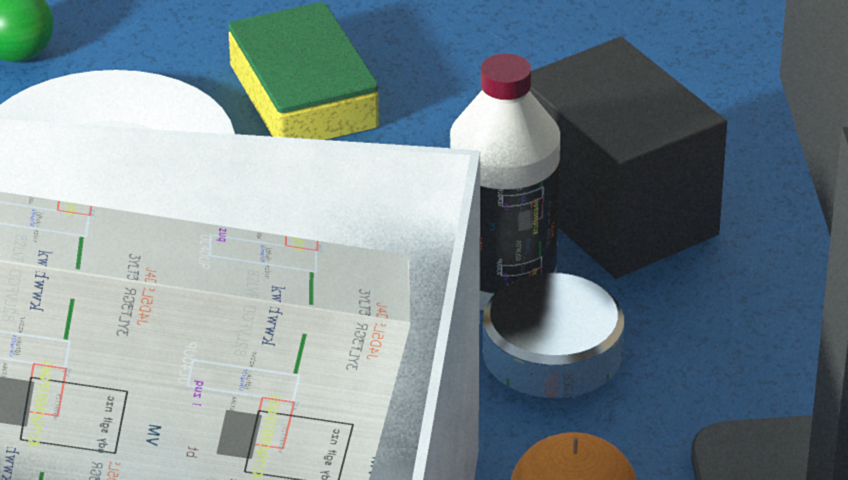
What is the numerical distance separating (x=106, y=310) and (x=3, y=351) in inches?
2.36

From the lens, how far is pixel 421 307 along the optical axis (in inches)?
63.87

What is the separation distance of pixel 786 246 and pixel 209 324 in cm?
51.3

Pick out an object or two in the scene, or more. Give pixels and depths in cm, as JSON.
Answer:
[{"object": "bottle", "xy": [512, 174], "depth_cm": 172.4}, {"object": "sponge", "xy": [304, 73], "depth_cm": 193.2}]

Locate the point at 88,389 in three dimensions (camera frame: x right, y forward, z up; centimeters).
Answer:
(-17.3, 148.3, -7.7)

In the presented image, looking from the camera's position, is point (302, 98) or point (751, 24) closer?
point (302, 98)

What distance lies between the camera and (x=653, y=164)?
5.827ft

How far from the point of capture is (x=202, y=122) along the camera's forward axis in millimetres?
1928

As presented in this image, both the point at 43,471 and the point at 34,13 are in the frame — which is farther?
the point at 34,13

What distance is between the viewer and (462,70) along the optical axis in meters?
2.00

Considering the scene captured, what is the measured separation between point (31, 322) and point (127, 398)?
0.07 m

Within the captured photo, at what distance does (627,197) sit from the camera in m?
1.78

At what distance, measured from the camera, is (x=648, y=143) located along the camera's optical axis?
1.77 meters

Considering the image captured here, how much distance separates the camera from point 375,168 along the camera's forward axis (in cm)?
156.5

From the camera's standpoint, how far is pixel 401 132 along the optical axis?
194.1 cm

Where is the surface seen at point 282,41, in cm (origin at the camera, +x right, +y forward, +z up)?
(-9.6, 196.2, 13.5)

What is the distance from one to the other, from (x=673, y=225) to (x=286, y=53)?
12.07 inches

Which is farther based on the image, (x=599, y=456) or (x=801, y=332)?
(x=801, y=332)
